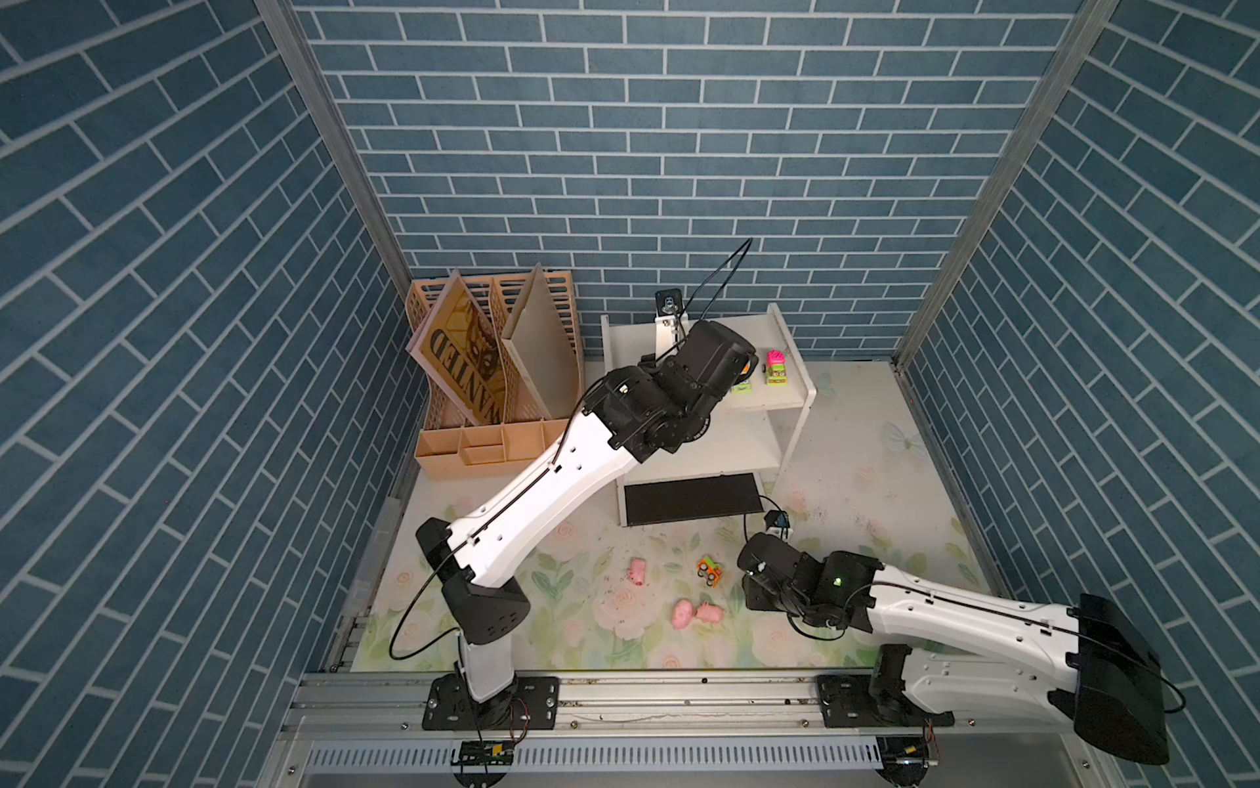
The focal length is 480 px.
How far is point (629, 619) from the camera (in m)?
0.836
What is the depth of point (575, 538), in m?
0.931
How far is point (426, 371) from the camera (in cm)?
85.7
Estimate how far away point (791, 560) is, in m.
0.618
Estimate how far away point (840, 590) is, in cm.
56.0
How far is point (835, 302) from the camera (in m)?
1.141
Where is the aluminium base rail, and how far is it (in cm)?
(321, 708), 76.1 cm
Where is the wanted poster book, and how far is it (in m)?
(457, 341), 0.945 m
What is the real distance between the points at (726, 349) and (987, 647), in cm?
39.4
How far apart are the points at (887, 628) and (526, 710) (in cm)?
54.4
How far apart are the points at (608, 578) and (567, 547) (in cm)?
10.3
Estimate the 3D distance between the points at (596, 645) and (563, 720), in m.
0.114
